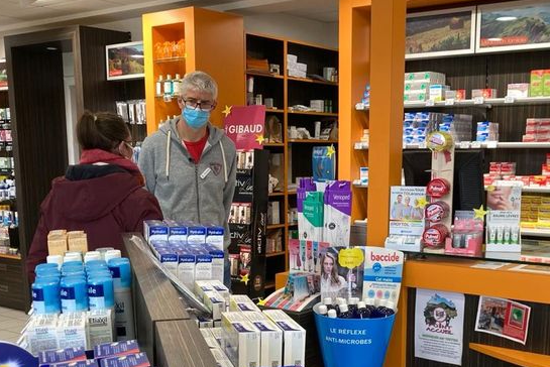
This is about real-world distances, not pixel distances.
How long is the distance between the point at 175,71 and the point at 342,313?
435 centimetres

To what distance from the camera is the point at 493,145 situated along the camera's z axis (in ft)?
15.4

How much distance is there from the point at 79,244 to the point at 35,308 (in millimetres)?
500

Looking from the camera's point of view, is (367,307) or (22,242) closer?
(367,307)

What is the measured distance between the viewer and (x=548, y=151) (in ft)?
16.6

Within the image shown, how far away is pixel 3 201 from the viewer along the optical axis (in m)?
7.20

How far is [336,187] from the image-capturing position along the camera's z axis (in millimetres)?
2420

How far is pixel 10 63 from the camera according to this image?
21.4ft

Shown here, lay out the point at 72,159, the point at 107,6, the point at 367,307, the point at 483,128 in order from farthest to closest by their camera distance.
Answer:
the point at 72,159 → the point at 107,6 → the point at 483,128 → the point at 367,307

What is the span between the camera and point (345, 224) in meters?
2.43

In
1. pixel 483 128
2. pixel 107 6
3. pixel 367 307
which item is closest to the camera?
pixel 367 307

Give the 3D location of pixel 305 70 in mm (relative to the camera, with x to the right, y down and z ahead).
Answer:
(391, -1468, 7045)

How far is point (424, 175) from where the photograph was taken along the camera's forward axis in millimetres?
2854

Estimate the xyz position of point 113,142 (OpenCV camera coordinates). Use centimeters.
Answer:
(-78, -20, 262)

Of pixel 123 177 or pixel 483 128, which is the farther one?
pixel 483 128

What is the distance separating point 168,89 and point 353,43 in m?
1.97

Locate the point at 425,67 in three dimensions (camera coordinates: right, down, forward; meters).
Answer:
(1.56, -1.21, 5.66)

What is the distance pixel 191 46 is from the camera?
549 centimetres

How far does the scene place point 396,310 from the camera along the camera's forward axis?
226cm

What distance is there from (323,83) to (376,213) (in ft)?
16.5

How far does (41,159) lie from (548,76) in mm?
5743

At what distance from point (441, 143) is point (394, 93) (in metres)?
0.34

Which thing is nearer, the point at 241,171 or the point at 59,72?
the point at 241,171
